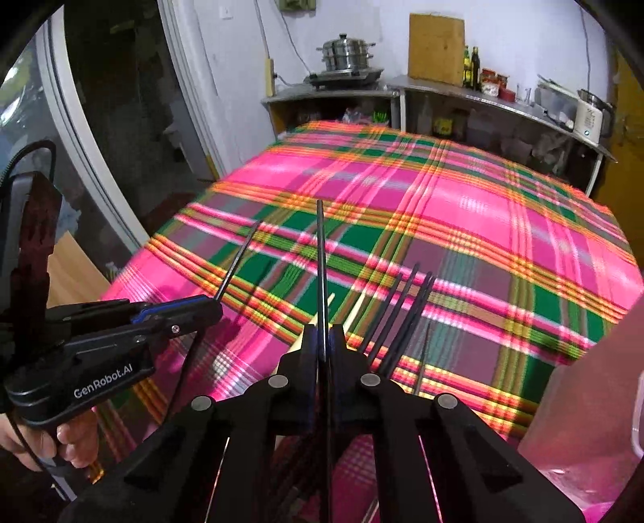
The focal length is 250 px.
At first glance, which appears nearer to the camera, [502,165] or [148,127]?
[502,165]

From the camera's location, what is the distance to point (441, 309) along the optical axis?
0.177 metres

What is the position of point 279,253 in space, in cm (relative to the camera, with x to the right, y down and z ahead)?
(-3.9, -1.6, 24.6)

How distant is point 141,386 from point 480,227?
373 millimetres

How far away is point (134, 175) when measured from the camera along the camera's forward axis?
220.7 cm

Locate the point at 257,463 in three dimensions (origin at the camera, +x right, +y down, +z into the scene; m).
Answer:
(-0.015, 0.046, 0.044)

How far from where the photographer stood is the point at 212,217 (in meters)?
0.314

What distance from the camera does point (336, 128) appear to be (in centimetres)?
48.0

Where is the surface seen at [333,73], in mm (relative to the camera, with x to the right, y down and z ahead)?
(66, -939, 907)

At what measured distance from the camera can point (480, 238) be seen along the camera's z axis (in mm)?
212

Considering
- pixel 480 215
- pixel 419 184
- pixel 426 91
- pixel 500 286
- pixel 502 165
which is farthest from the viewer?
pixel 426 91

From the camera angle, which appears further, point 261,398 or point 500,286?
point 500,286

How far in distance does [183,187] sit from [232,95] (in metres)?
1.313

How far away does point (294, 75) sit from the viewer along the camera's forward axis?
1177 mm

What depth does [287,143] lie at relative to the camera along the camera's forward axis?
457 millimetres

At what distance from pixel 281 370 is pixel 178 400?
0.142 m

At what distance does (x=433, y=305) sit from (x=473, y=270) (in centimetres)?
5.6

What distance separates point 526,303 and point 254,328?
0.239 meters

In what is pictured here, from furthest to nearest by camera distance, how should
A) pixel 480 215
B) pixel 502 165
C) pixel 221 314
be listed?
pixel 502 165
pixel 480 215
pixel 221 314

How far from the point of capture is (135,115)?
6.006 feet

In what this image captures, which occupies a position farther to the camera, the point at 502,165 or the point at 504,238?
the point at 502,165

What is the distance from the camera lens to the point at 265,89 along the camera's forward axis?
3.450 feet
